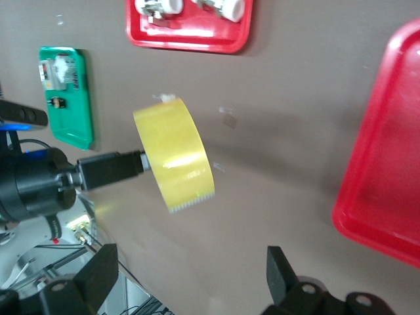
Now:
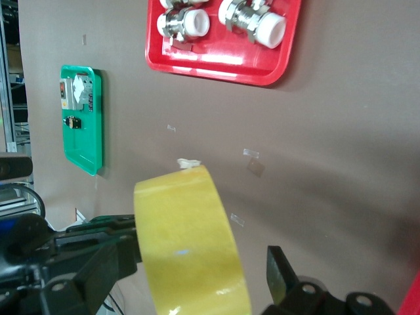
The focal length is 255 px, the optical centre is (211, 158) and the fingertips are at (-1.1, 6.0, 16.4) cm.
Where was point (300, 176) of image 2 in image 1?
[264, 124]
